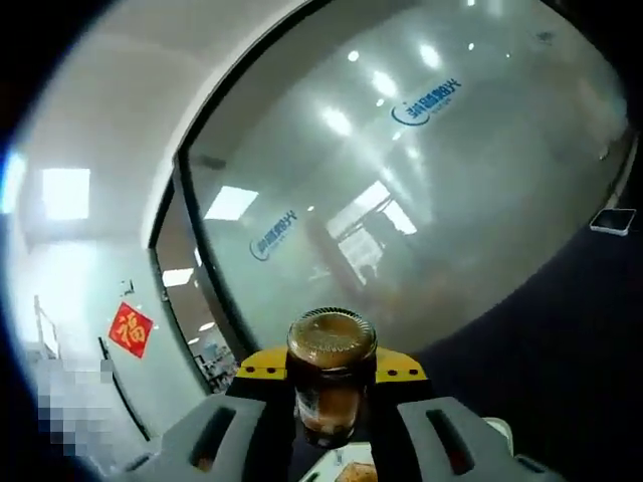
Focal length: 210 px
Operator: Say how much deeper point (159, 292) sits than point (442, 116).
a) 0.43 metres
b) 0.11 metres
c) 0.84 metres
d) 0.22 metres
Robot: c
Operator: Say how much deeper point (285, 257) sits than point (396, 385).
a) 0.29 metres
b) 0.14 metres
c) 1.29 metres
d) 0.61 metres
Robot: d
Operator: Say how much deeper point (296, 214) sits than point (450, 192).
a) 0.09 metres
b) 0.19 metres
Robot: b
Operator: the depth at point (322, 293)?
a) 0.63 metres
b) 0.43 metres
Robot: a
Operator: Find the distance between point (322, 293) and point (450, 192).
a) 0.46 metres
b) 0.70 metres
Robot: a
